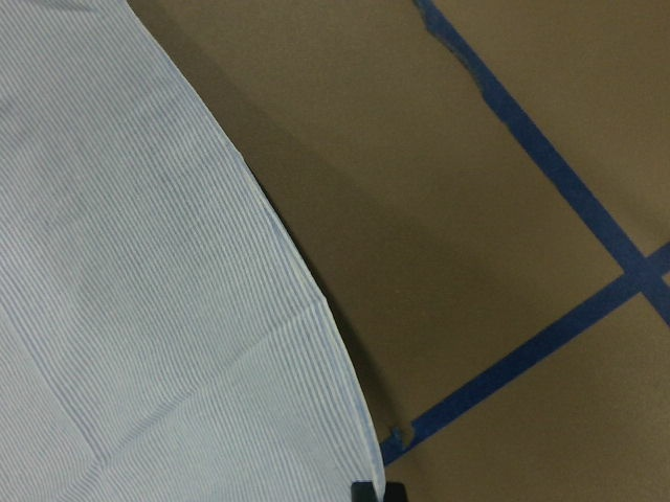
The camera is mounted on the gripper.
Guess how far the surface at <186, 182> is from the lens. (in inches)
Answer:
9.1
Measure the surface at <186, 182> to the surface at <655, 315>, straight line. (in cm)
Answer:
21.3
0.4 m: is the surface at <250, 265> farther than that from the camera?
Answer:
no
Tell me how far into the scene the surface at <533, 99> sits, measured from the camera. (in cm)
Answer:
20.8
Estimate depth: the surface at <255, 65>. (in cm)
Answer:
23.1
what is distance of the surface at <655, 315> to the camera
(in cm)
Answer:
19.8
